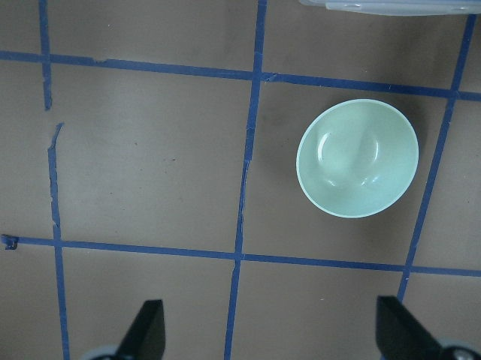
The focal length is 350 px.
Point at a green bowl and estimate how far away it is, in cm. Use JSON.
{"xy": [356, 161], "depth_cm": 44.0}
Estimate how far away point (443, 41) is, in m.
0.402
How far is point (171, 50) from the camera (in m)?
0.404
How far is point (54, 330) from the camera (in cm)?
52.0
